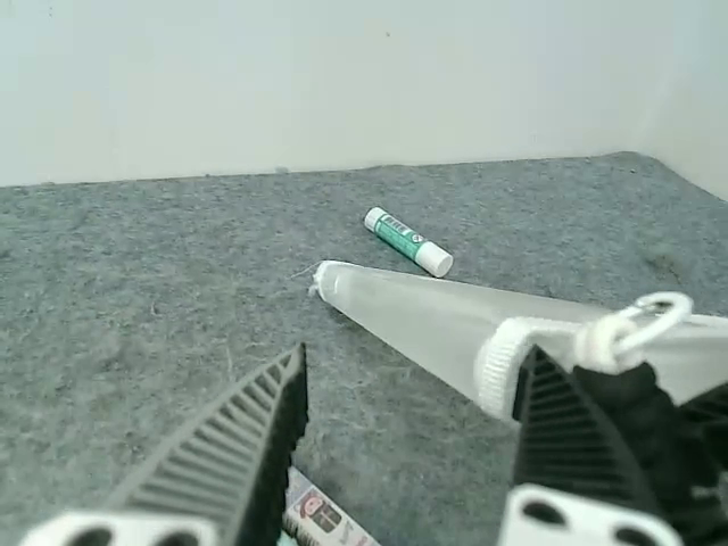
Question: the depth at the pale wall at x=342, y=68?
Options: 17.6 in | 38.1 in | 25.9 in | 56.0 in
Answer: 17.6 in

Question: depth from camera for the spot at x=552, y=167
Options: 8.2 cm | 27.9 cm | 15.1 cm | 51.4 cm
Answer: 51.4 cm

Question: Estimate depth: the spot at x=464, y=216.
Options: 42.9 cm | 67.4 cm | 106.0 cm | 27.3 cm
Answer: 42.9 cm

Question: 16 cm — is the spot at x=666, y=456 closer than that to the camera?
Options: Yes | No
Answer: Yes

